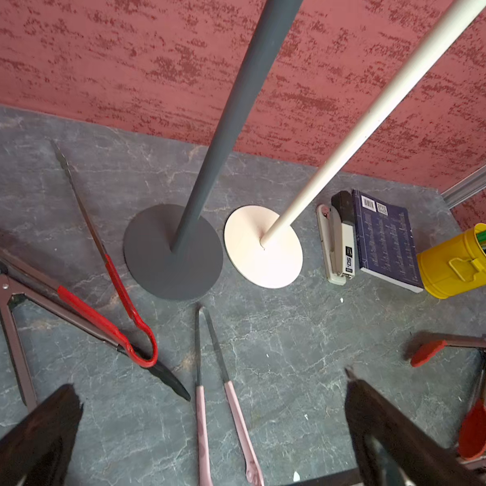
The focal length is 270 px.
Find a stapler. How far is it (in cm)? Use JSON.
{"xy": [335, 216], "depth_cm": 47.6}
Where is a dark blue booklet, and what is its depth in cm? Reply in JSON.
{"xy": [384, 235], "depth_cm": 54.7}
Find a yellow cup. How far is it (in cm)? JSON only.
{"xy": [457, 269], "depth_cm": 47.4}
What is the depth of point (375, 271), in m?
0.492
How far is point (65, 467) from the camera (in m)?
0.087
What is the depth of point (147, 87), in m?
0.422
